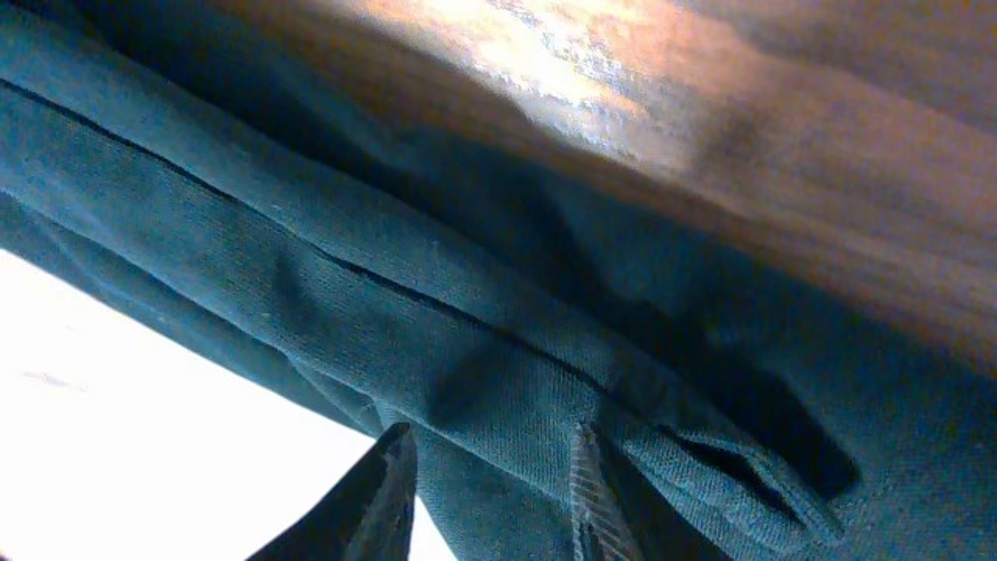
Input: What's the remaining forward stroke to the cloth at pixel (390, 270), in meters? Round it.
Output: ~0.03m.
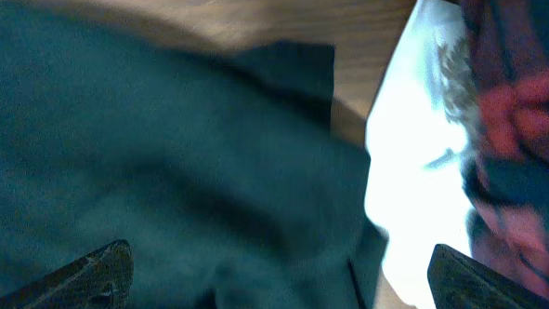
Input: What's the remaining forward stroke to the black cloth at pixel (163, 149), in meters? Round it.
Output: ~0.11m.
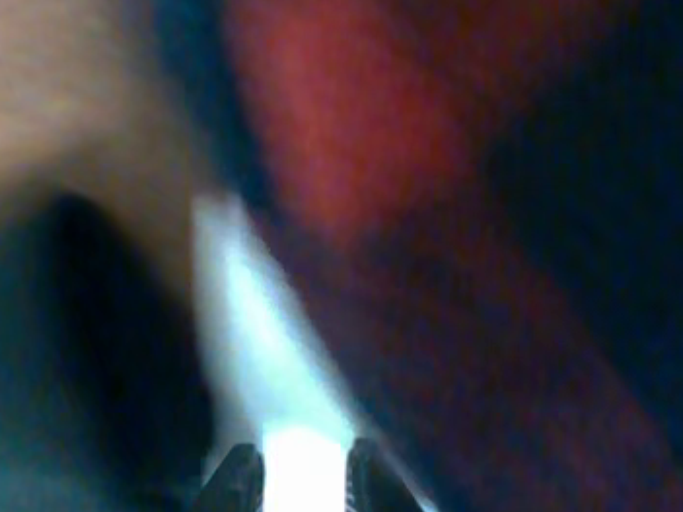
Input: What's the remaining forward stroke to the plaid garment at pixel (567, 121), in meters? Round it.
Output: ~0.02m.
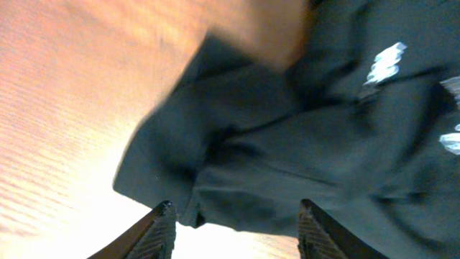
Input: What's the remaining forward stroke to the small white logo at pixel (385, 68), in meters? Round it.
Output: ~0.14m.
